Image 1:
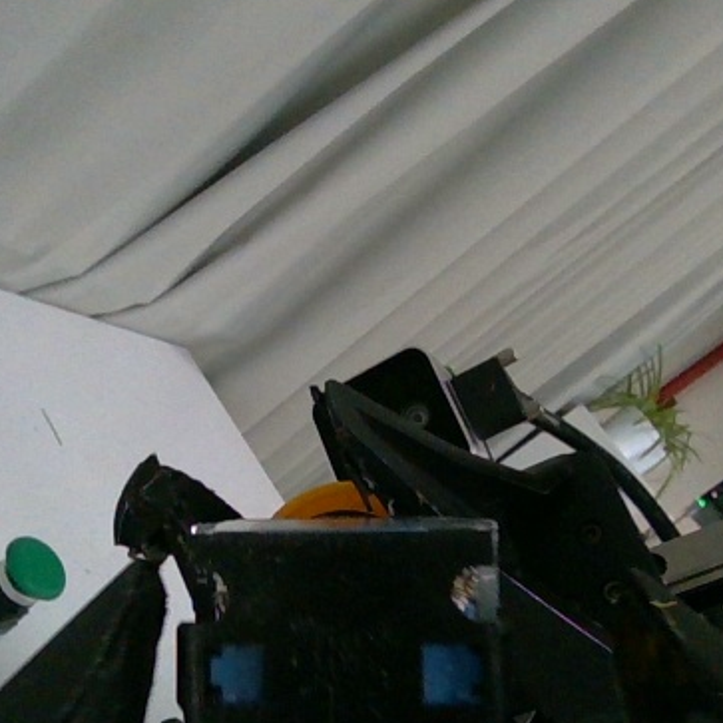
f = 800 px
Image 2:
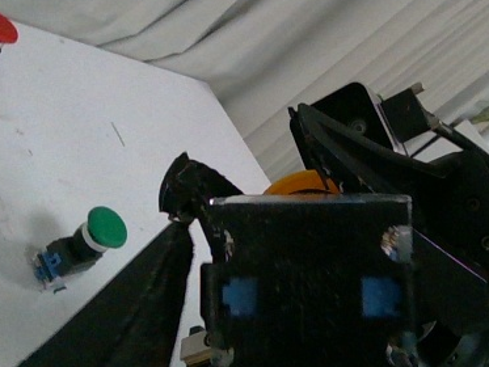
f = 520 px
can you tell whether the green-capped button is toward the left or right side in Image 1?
Left.
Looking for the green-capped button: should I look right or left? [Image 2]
Left.
